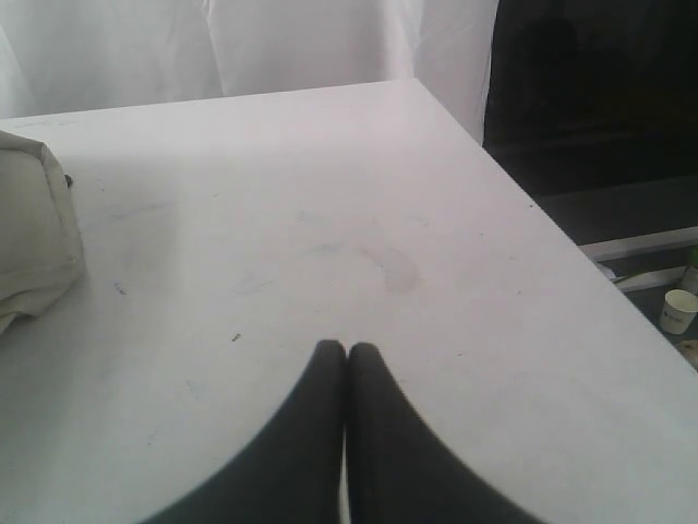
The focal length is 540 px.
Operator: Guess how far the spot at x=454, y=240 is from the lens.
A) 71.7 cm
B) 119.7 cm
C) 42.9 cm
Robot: C
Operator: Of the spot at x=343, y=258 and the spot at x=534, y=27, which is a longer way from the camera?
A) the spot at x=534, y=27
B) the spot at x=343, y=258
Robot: A
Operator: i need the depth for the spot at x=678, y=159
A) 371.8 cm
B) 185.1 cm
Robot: B
